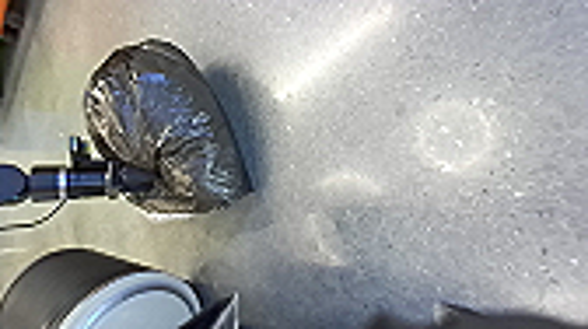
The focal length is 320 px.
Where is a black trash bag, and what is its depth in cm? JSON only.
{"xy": [159, 131], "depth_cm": 50.7}
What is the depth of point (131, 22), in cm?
86.6
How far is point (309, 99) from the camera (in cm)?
50.9
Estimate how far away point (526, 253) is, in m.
0.339
